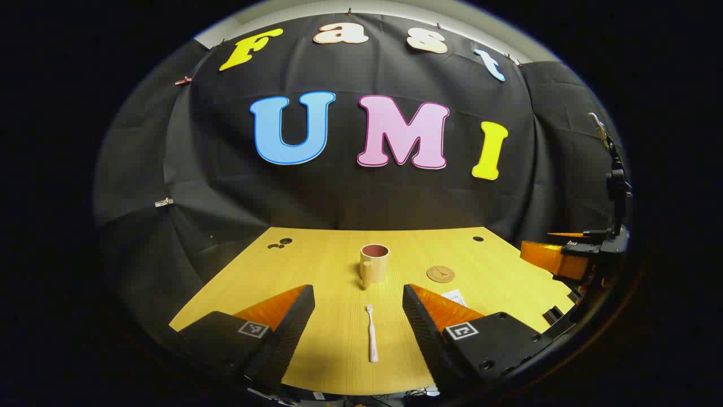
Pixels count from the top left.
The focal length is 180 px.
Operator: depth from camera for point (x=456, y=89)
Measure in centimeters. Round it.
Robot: about 48 centimeters
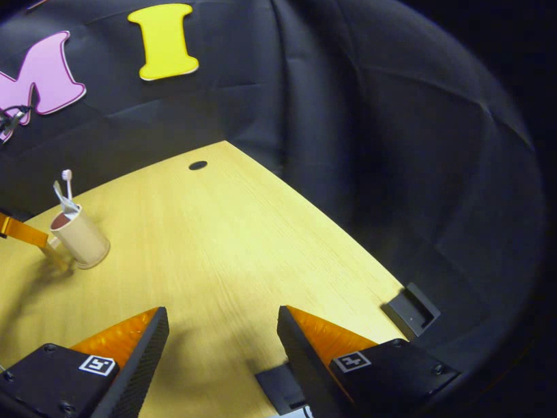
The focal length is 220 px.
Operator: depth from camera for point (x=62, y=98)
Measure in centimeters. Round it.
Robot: about 28 centimeters
